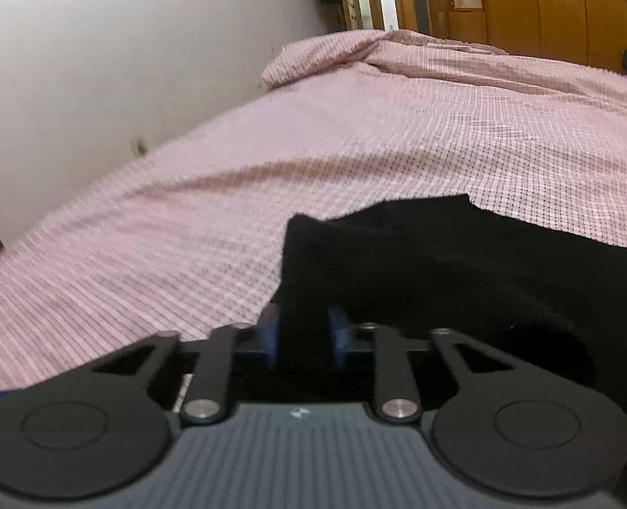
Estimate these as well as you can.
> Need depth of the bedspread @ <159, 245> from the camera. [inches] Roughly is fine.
13 inches
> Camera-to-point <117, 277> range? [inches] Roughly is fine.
12 inches
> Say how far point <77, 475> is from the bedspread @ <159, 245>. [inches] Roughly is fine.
13 inches
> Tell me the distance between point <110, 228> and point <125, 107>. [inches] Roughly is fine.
47 inches
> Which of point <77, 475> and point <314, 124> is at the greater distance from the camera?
point <314, 124>
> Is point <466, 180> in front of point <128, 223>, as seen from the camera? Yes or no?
yes
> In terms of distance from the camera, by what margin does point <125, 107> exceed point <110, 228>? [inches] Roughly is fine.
34 inches
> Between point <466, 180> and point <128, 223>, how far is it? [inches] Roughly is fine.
17 inches
